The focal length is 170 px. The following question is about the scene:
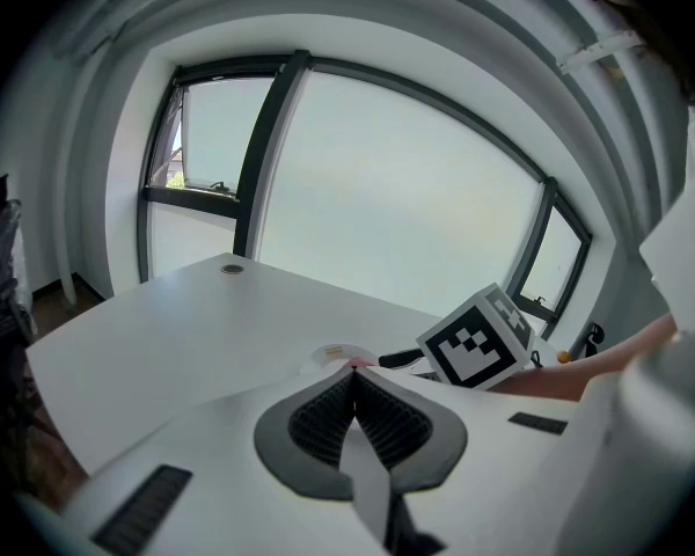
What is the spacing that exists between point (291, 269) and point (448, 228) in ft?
2.901

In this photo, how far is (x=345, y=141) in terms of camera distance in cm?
71.7

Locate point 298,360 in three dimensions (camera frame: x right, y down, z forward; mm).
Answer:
(-77, 129, 253)

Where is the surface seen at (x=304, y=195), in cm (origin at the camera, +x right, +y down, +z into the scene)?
(-21.5, -40.7, 80.2)

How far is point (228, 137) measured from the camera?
77.8cm

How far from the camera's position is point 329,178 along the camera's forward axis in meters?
0.777

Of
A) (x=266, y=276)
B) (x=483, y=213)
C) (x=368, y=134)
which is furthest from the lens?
(x=483, y=213)

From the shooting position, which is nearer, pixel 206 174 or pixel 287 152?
pixel 287 152

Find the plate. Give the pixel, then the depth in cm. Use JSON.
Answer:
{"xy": [336, 356], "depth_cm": 27.6}

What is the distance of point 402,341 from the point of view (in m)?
0.382

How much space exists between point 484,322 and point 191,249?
134.9cm

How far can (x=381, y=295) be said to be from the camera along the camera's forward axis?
969 millimetres

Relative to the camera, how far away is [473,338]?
0.106 metres

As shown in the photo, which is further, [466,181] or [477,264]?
[477,264]

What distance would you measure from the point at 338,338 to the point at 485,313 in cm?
27.2

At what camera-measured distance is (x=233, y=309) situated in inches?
12.12

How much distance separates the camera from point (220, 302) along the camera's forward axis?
0.312 m

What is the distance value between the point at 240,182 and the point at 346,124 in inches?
22.95
